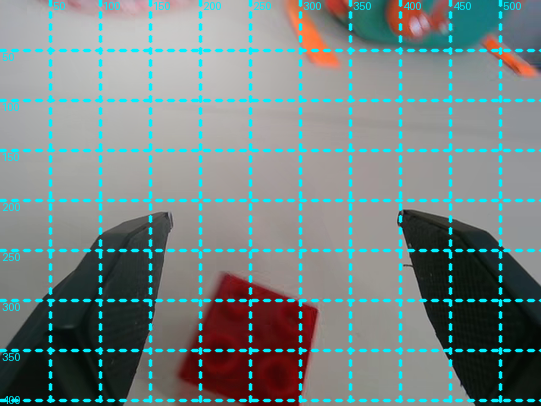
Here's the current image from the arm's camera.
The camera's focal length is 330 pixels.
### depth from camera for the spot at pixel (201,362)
Depth: 9.2 cm.

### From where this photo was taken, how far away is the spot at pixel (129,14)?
It's roughly 29.3 cm from the lens.

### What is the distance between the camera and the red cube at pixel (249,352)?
Roughly 9.8 cm.

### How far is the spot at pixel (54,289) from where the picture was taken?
The camera is 6.2 cm from the spot at pixel (54,289).

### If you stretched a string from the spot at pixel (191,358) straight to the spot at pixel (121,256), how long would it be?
Estimated: 4.4 cm.

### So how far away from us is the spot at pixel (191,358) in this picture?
It's 9.5 cm away.

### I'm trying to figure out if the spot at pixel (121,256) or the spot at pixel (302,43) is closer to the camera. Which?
The spot at pixel (121,256) is in front.

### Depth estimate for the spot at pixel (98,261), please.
Close to 6.6 cm.

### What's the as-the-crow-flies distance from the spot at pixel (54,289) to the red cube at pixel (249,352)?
Close to 5.7 cm.

